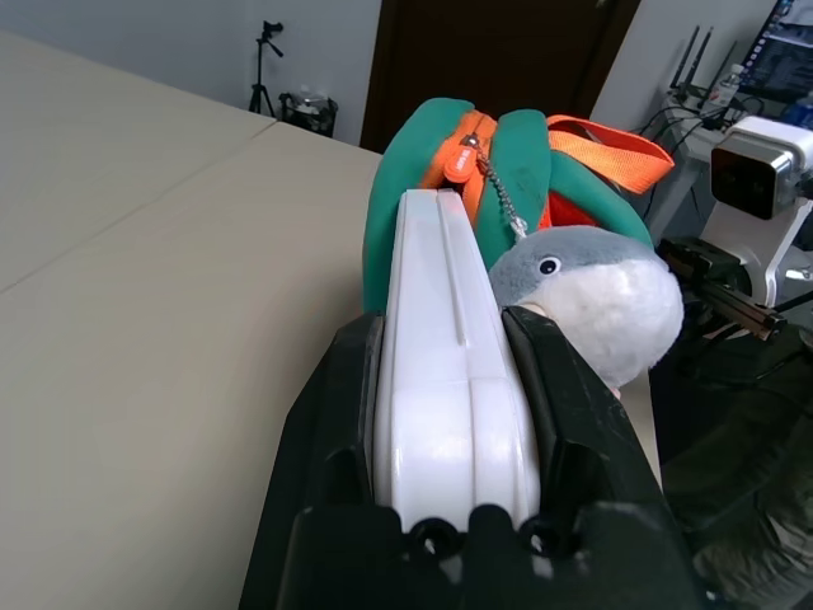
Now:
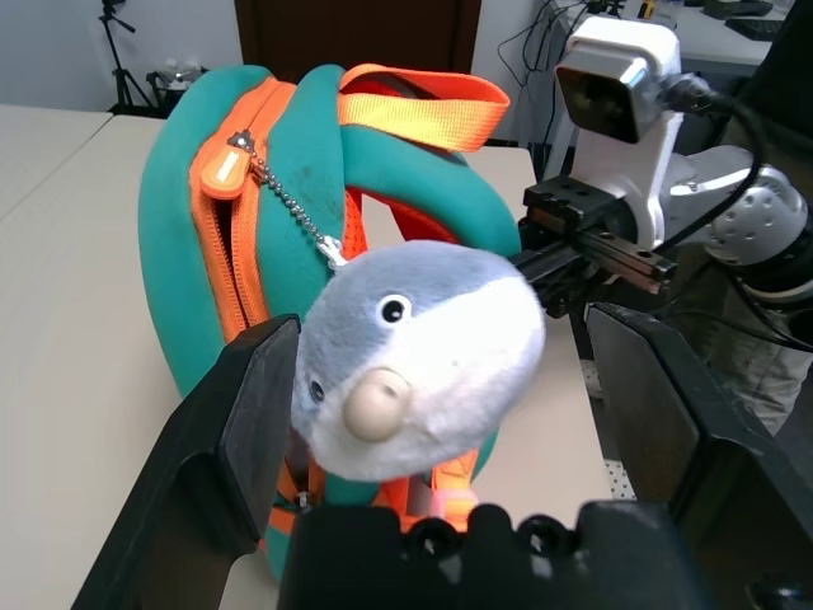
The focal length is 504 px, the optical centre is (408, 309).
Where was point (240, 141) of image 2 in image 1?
[472, 142]
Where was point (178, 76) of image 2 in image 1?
[306, 101]
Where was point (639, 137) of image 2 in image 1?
[772, 215]
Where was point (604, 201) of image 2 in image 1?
[730, 260]
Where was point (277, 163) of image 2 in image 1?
[499, 162]
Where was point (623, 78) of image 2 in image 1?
[772, 163]
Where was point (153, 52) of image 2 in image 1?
[291, 77]
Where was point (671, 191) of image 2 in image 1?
[786, 273]
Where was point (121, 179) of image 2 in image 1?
[274, 168]
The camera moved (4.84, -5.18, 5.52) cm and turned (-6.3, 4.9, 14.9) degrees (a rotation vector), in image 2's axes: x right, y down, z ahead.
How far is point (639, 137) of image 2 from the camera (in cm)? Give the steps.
Match in image 1: (772, 215)
Lens distortion: small
Without the rotation = (772, 215) rotated by (6.3, -4.9, -14.9) degrees = (680, 79)
Disparity in y = 79 - 137 = -58 px
Pixels from centre = 79 - 309 = -230 px
Depth = (focal length × move down - pixels from centre × move ahead) / disparity = (504 × (-5.18) - (-230) × 5.52) / (-58) = (-2610.72 - (-1269.6)) / (-58) = -1341.12 / (-58) = 23.1 cm
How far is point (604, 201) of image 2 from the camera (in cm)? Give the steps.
Match in image 1: (730, 260)
Lens distortion: small
Without the rotation = (730, 260) rotated by (6.3, -4.9, -14.9) degrees = (650, 133)
Disparity in y = 133 - 201 = -68 px
Pixels from centre = 133 - 309 = -176 px
Depth = (focal length × move down - pixels from centre × move ahead) / disparity = (504 × (-5.18) - (-176) × 5.52) / (-68) = (-2610.72 - (-971.52)) / (-68) = -1639.2 / (-68) = 24.1 cm
